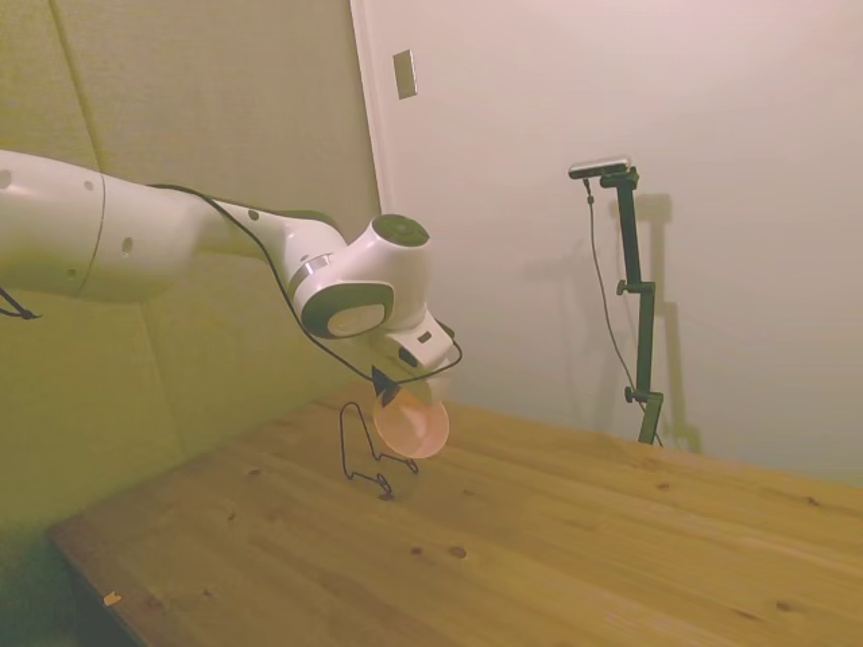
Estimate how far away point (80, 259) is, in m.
0.41
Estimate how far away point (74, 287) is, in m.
0.43
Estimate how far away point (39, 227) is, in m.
0.39
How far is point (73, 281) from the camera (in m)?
0.42
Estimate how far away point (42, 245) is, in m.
0.39
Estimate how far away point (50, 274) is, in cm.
40.8
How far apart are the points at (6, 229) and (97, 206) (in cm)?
6.1
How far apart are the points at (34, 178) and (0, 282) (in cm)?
8.2
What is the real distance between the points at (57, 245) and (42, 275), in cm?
2.9
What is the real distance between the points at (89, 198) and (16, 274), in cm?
7.7
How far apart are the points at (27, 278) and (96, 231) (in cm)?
6.1
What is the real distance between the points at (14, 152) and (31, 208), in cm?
5.4
